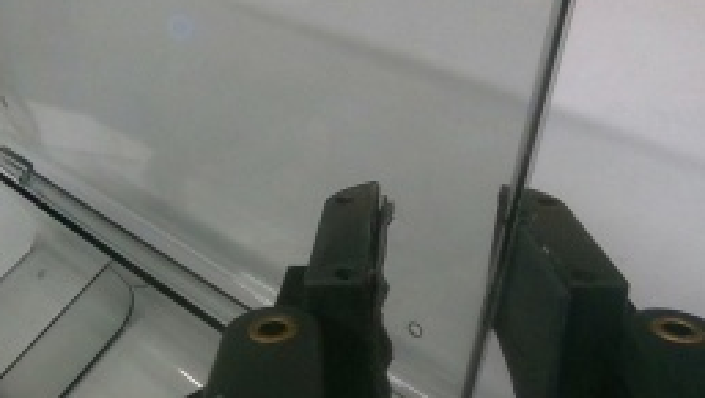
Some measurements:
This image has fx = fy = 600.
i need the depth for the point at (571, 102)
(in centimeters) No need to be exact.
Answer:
Somewhere near 22 cm.
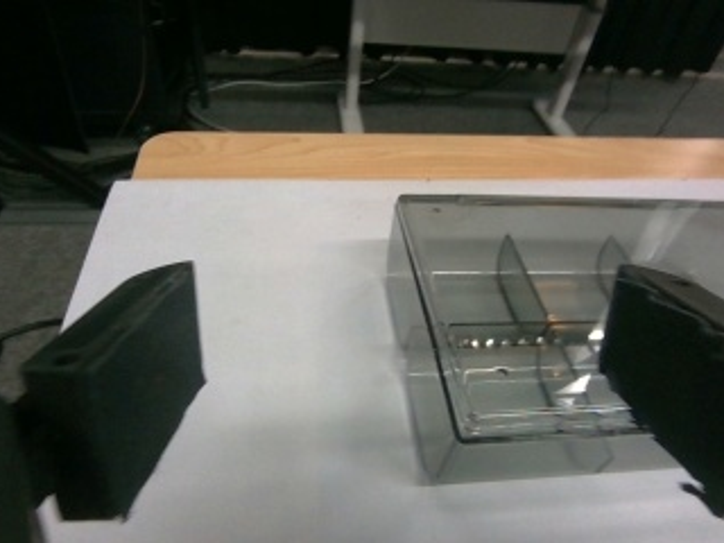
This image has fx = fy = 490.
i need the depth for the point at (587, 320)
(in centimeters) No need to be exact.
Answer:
Somewhere near 25 cm.
